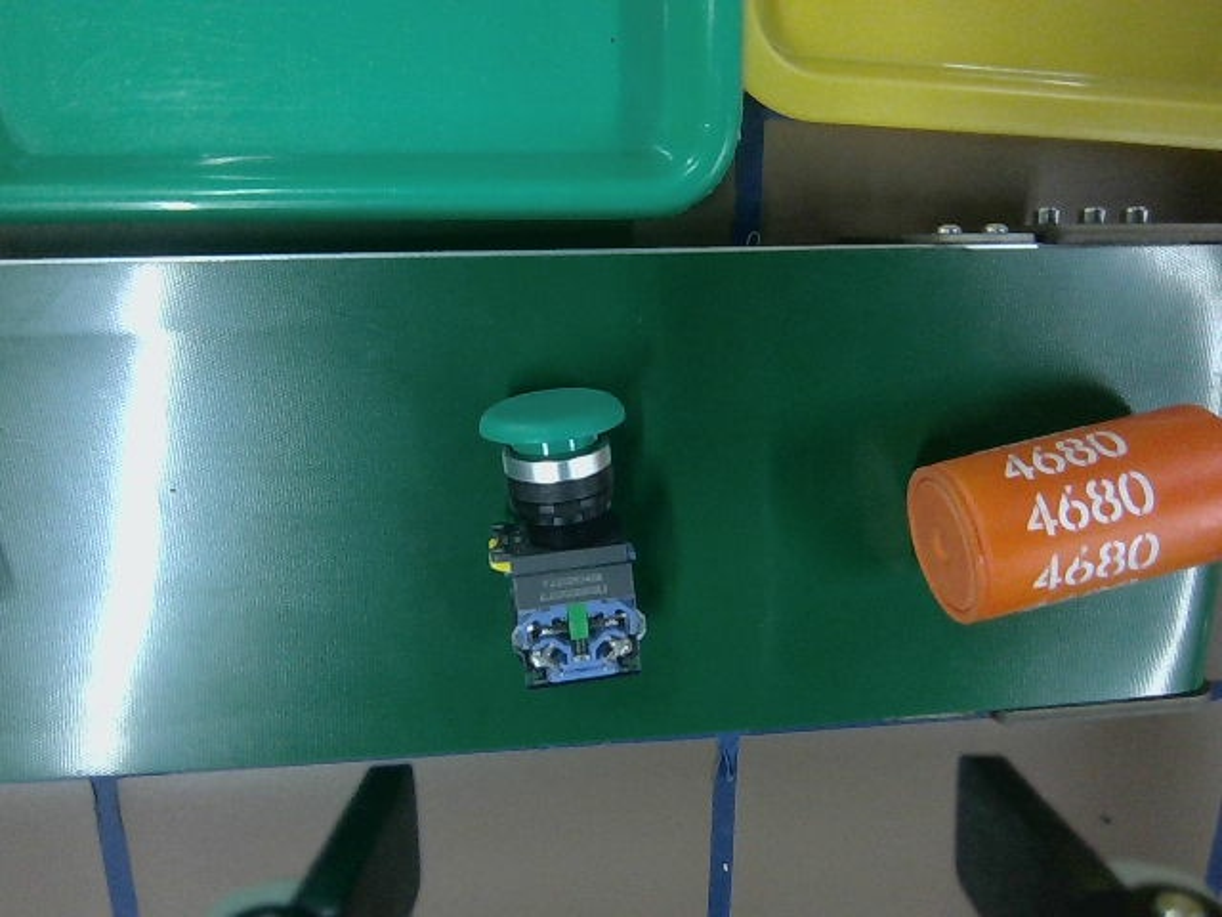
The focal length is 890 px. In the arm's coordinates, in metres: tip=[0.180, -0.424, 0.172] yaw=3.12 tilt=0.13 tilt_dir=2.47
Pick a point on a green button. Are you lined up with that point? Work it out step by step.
Green button: pixel (558, 421)
Spot straight below the gripper: (629, 622)
Gap right in the picture ≈ -0.017 m
Gap up in the picture ≈ 0.054 m
Picture right, in the arm's axes = (cos(yaw), sin(yaw)) = (cos(3.12), sin(3.12)) = (-1.000, 0.022)
Picture up, in the arm's axes = (-sin(yaw), cos(yaw)) = (-0.022, -1.000)
Move = gap right * picture right + gap up * picture up = -0.017 * (-1.000, 0.022) + 0.054 * (-0.022, -1.000) = (0.016, -0.054) m
Goal = tip + move = (0.180, -0.424) + (0.016, -0.054) = (0.196, -0.478) m
Distance to move = sqrt(0.016^2 + (-0.054)^2) = 0.056 m
Lined up (within 0.02 m)? 0.056 >= 0.02, so no
